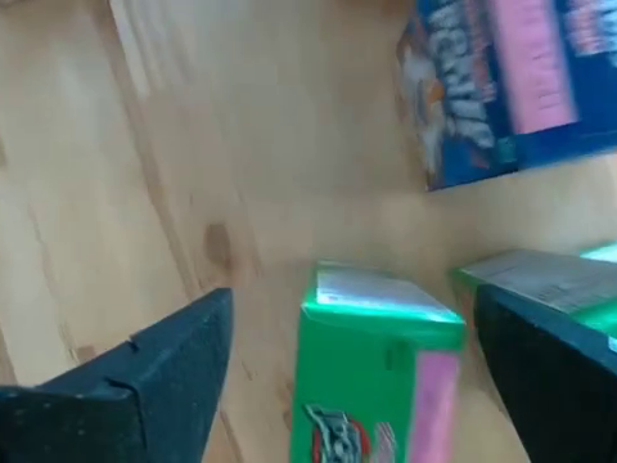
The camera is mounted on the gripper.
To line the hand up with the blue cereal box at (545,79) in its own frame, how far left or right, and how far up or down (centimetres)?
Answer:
right: 4.5, then up: 5.5
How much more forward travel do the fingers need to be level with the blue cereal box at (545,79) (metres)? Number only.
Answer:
0.012
